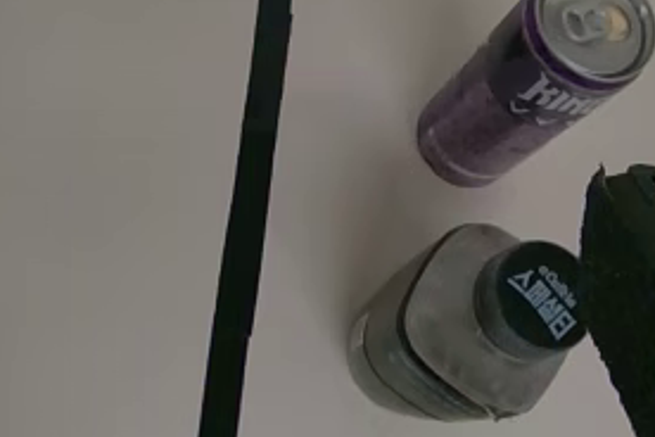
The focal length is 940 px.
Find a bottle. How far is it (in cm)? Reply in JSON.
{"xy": [449, 338], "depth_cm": 34.5}
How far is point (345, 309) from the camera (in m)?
0.472
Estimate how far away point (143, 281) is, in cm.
45.4
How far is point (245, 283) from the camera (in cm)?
46.5
